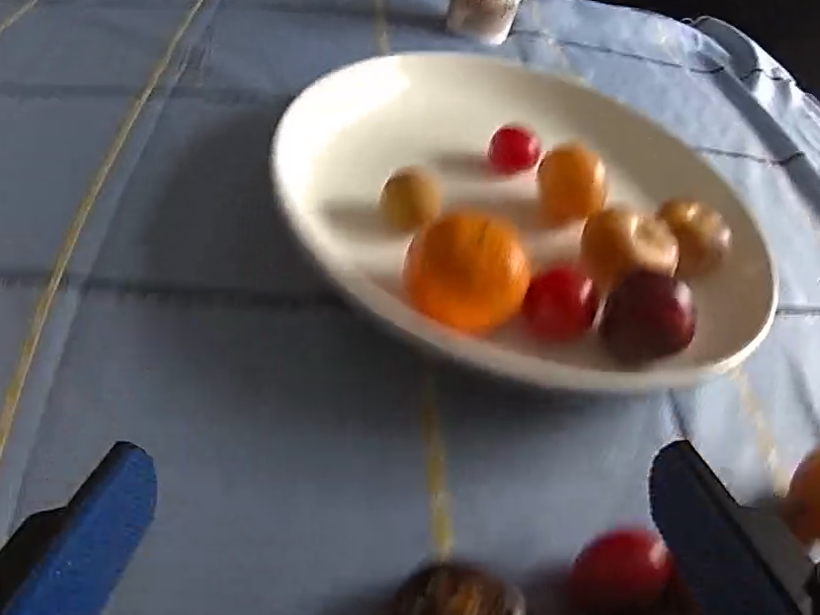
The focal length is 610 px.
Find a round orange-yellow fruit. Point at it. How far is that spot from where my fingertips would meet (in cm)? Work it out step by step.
Where the fingertips would meet: at (400, 439), depth ~ 13.1 cm
Round orange-yellow fruit: at (467, 269), depth ~ 21.6 cm
Ahead = object depth - fingertip depth = 21.6 - 13.1 = 8.5 cm
Right of the fingertips ~ 2.4 cm
Down from the fingertips ~ -3.9 cm
Total distance = sqrt(ahead**2 + right**2 + down**2) = sqrt(8.5**2 + 2.4**2 + (-3.9)**2) = 9.7 cm
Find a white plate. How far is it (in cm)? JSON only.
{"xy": [373, 117], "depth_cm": 33.1}
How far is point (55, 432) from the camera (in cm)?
18.8
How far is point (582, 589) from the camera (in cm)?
16.7
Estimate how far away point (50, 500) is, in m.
0.170
